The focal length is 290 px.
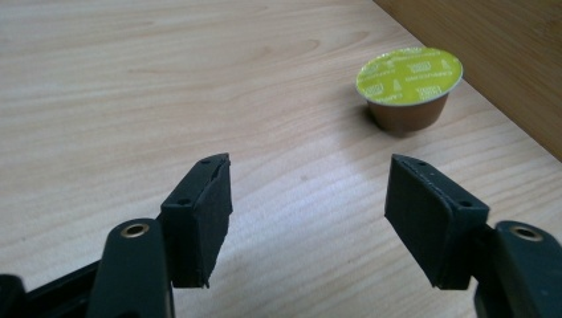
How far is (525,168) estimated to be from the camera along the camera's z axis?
0.171m

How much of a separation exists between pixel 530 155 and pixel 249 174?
0.571 ft

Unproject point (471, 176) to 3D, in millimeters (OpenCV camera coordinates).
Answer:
(109, 10, 164)

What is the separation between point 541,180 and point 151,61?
0.255 m

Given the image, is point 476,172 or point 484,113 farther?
point 484,113

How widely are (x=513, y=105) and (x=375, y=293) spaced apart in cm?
16.3

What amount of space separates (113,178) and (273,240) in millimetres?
85

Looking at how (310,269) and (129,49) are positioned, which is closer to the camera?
(310,269)

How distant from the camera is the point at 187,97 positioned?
0.179 meters

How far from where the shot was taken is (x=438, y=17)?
0.226 metres

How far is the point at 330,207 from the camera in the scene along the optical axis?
145mm

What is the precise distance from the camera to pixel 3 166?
0.458ft

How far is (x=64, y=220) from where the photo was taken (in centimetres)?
12.7

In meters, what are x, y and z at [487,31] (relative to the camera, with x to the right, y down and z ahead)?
(0.141, -0.088, 0.195)

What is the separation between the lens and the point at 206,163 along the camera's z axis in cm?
8.6

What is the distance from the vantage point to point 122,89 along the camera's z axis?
178 millimetres

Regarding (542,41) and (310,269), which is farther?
(542,41)
